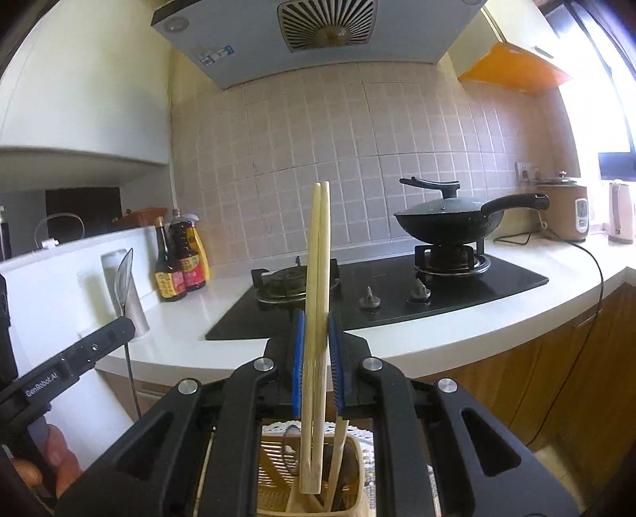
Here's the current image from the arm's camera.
Based on this photo, what's the distance between pixel x=425, y=133 and pixel x=413, y=222 in inches? Round it. Number only.

19

Camera distance of pixel x=468, y=144 in inches? Round it. Number only.

30

Please report the distance between the lens and pixel x=413, y=222. Measure in inches. Round it. Number only.

21

What distance is pixel x=443, y=109 from the camera at in inches? Round it. Number only.

29

Camera-wise, pixel x=425, y=328 or pixel x=386, y=107, which is closer?

pixel x=425, y=328

Depth estimate for pixel x=225, y=89, please. Measure in inches. Round it. Number only.

30

What is the distance between pixel x=443, y=109 and pixel x=425, y=328, measured point to point in inches? Round it. Number only.

34

